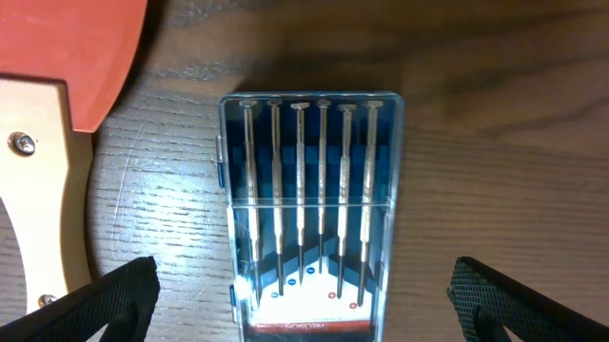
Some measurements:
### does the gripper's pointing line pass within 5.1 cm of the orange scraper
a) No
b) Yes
a

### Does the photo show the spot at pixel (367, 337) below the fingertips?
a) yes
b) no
a

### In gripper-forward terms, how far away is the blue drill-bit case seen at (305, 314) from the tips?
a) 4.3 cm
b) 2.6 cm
a

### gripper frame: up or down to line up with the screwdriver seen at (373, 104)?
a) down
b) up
b

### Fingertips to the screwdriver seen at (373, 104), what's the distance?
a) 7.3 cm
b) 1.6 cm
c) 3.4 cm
a

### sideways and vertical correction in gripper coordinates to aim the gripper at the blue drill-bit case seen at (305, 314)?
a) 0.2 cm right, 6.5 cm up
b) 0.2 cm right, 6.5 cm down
b

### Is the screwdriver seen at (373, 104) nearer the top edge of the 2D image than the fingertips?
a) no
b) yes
b

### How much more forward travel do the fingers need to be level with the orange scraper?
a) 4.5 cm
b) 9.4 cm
a

